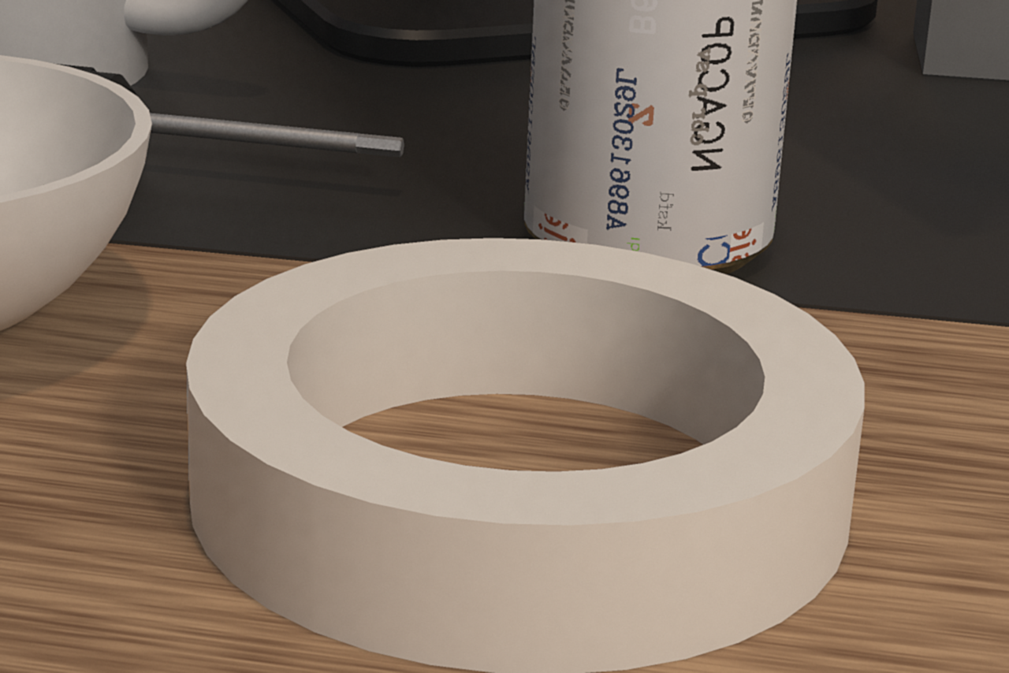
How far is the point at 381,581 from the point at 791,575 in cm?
6.2

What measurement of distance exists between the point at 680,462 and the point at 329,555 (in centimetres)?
5.2

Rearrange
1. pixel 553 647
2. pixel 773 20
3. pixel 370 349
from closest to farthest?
pixel 553 647 → pixel 370 349 → pixel 773 20

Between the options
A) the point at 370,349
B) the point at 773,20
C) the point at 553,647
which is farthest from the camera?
the point at 773,20

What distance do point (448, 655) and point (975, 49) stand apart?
12.87 inches

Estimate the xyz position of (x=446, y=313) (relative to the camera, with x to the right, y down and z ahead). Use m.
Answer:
(-0.010, -0.004, 0.370)

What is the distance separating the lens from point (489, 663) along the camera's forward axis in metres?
0.295

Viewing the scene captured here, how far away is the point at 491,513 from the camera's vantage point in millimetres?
289

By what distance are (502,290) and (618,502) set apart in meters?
0.086

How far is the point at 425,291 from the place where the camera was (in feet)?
1.204

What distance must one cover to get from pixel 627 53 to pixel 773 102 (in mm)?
34

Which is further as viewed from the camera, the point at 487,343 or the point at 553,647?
the point at 487,343

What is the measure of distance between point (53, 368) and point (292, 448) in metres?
0.094

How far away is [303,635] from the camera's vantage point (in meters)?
0.303

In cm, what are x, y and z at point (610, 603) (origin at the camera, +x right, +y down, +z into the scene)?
(1.5, 3.7, 29.3)

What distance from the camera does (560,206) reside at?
42.6 cm

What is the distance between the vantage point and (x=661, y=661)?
0.300 metres

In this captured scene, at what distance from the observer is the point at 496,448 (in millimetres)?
360

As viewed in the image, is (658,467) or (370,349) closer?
(658,467)

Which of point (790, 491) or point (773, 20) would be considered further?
point (773, 20)

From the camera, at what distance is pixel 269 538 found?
304 millimetres

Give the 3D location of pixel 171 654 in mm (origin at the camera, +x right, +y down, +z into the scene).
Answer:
(-47, 45, 297)

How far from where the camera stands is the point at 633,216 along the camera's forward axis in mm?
419
